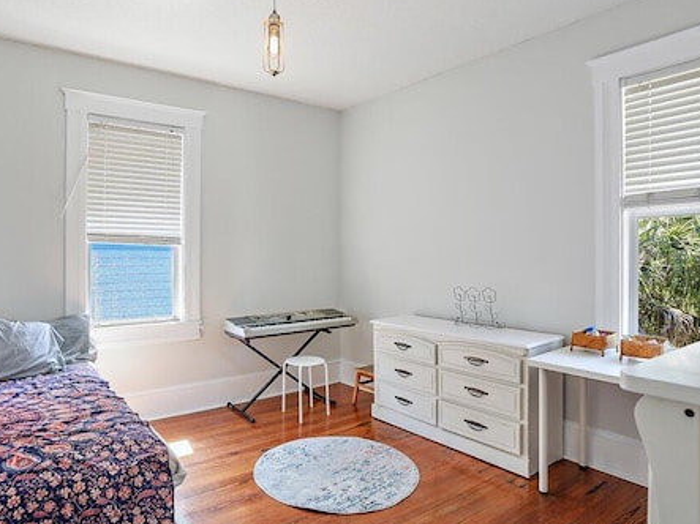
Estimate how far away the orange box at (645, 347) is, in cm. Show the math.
Opposite edges: (619, 346), (666, 348)
True span ≈ 24.1 cm
Apparent span = √((666 - 619)² + (348 - 346)²) = 47 px
Focal length ≈ 480 px
Depth = focal length · true span / apparent span = 480 · 24.1 / 47 = 246.1 cm
